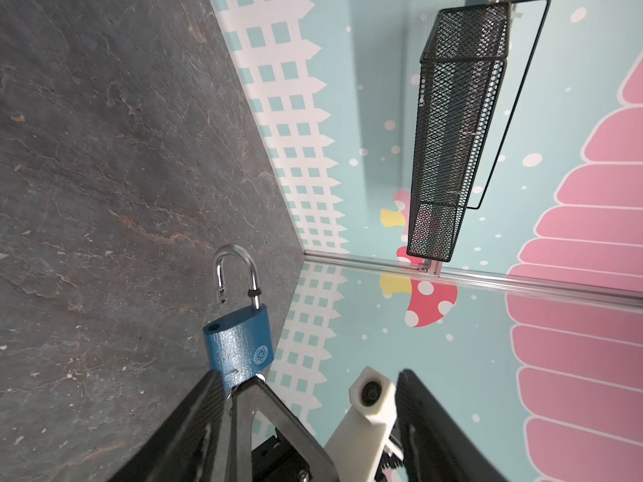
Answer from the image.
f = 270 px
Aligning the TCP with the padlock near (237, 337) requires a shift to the left.
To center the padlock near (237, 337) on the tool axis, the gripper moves 4 centimeters left and 3 centimeters down.
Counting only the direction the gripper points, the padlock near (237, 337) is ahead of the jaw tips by 5 centimeters.
